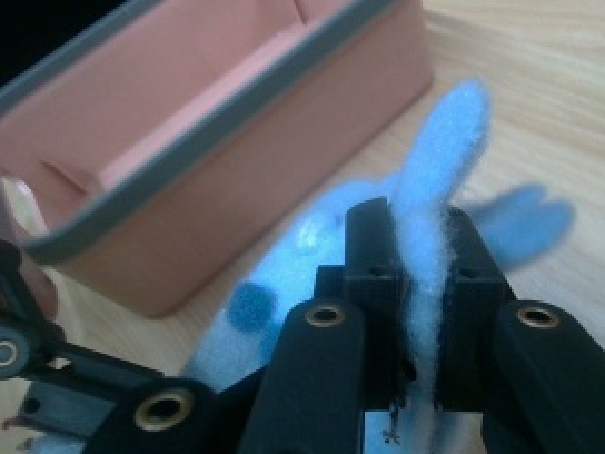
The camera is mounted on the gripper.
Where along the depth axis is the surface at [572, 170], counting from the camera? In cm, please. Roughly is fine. 23 cm
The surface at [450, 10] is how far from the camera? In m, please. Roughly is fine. 0.35 m
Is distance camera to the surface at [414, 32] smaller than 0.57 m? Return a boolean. true
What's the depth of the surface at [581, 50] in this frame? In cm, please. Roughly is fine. 28 cm
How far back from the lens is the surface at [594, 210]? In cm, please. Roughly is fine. 21 cm
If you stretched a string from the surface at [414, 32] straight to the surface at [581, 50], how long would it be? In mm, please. 106 mm
